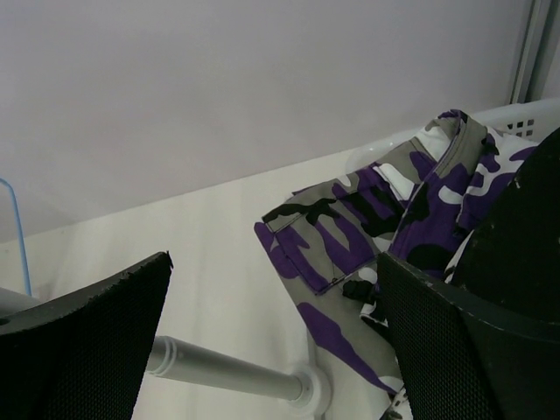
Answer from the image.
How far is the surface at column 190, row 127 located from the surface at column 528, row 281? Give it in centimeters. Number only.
47.1
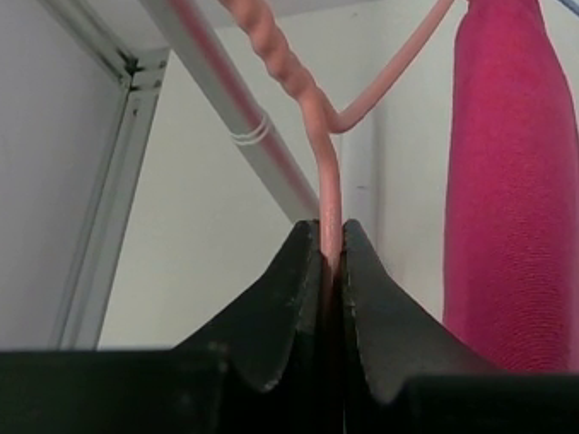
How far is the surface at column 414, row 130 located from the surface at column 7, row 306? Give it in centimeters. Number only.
42.3
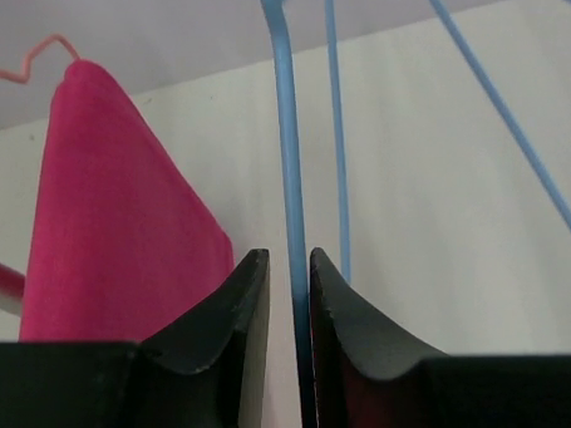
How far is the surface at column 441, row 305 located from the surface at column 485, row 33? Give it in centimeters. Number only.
31.2
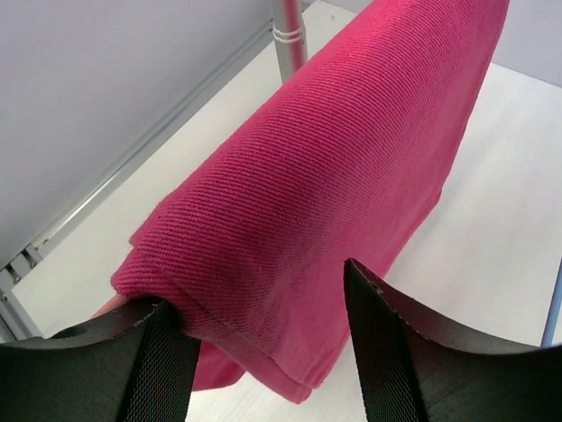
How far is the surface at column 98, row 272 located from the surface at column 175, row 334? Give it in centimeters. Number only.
44.6
